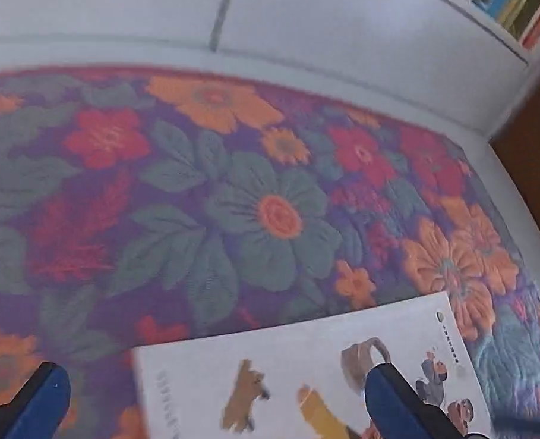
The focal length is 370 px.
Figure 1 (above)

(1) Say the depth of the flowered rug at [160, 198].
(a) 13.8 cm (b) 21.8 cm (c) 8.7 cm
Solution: b
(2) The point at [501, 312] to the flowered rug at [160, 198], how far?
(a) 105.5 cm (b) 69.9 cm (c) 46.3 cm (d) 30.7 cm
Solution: d
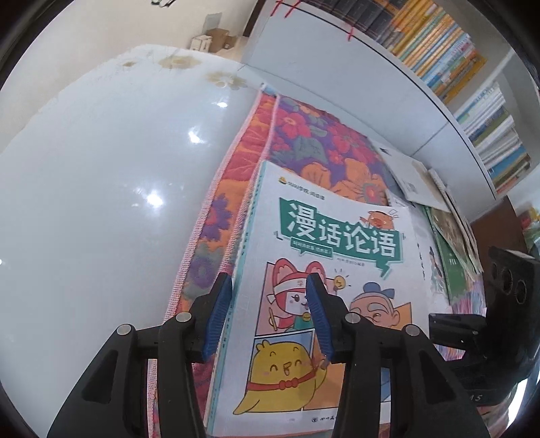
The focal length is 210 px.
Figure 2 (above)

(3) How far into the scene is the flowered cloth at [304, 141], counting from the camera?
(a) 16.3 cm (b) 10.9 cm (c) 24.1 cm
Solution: c
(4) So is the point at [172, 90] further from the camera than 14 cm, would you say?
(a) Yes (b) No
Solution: a
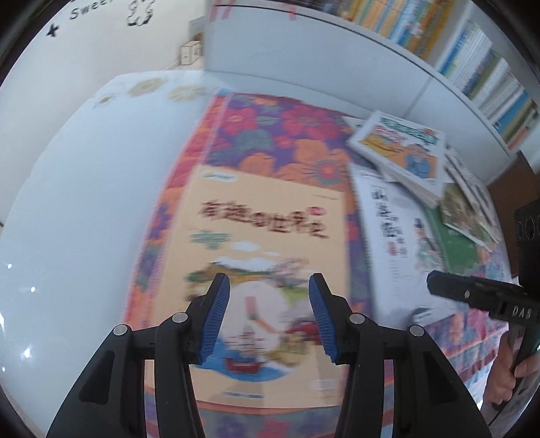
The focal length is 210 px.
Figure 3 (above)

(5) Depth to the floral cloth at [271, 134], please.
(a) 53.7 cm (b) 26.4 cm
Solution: b
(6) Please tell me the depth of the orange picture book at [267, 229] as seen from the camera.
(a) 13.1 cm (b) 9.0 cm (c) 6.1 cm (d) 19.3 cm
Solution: d
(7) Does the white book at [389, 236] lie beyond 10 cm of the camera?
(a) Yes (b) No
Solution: a
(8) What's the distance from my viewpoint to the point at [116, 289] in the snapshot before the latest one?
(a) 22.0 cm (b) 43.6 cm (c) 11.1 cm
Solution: c
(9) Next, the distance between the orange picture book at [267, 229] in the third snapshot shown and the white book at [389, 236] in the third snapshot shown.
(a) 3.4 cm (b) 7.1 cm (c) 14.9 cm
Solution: c
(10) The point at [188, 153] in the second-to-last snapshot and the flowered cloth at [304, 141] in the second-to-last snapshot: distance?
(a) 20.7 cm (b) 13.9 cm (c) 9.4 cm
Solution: b
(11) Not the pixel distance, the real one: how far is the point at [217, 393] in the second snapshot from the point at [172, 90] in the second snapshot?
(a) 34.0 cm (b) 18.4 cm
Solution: a
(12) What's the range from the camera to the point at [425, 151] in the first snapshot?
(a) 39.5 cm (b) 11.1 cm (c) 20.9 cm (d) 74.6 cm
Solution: a
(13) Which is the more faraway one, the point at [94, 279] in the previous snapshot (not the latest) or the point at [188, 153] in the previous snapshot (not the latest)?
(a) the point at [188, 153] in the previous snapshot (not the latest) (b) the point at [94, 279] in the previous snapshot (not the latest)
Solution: a
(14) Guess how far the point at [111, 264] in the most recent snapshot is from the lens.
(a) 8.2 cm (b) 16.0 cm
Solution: b
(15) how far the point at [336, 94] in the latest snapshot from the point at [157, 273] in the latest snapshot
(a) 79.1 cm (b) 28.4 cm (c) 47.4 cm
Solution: c
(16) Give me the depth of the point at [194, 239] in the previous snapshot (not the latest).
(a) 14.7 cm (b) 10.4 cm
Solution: a
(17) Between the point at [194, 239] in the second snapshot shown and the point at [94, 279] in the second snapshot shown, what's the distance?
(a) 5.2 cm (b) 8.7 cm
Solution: b
